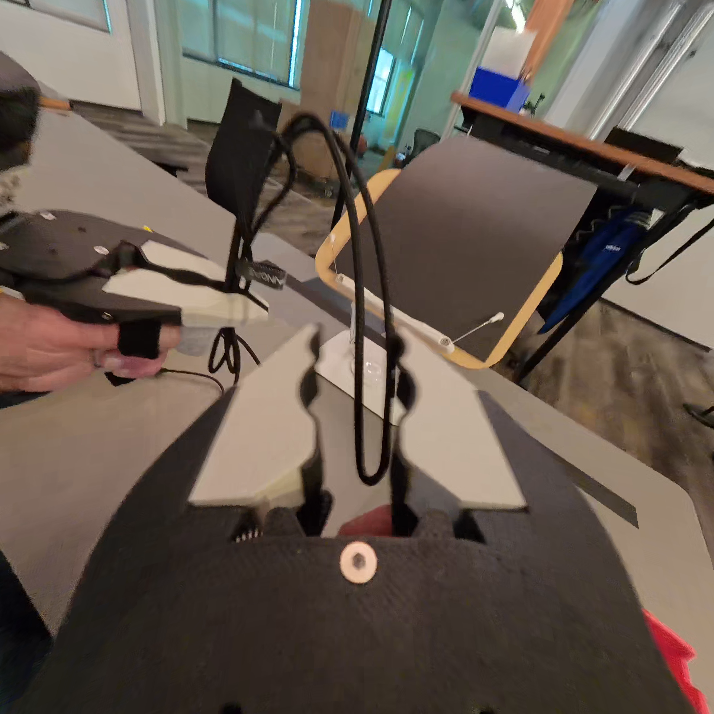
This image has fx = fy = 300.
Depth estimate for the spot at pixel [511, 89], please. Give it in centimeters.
Roughly 129.0 centimeters
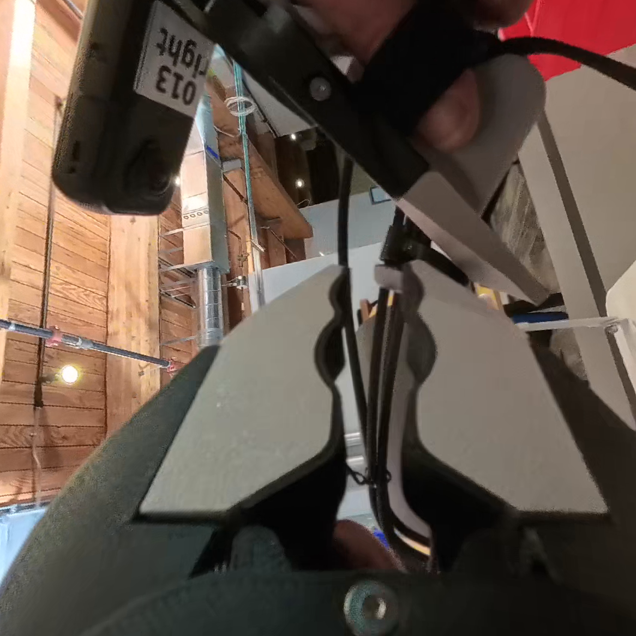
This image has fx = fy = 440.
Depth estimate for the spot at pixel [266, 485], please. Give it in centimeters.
Roughly 6.8 centimeters
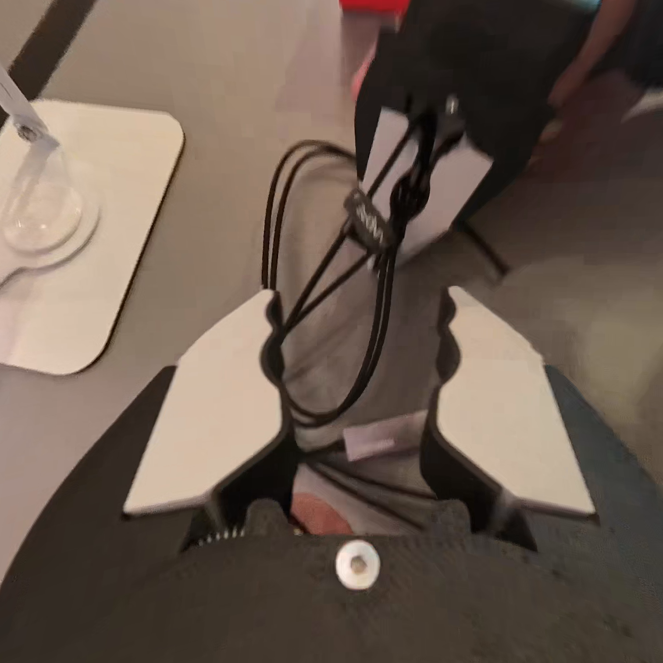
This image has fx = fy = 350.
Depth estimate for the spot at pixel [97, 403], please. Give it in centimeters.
Roughly 26.3 centimeters
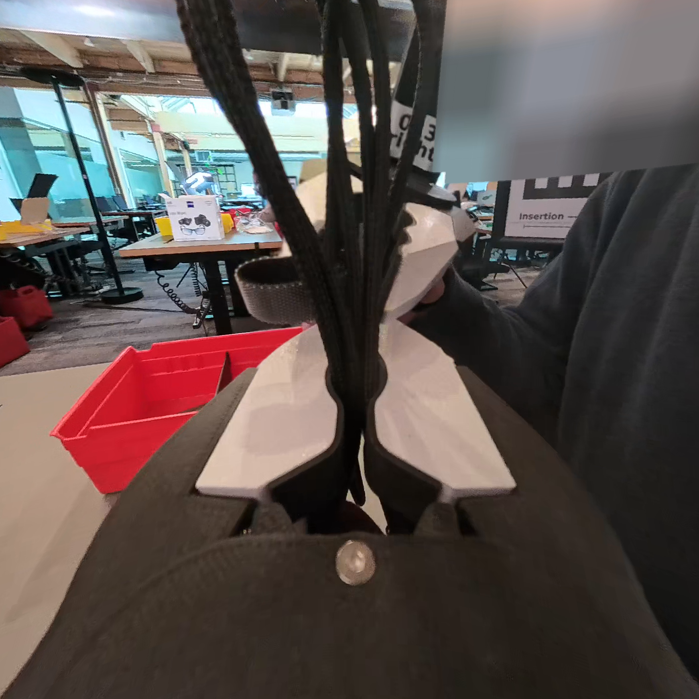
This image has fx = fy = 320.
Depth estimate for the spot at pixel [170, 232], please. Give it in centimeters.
Roughly 197.9 centimeters
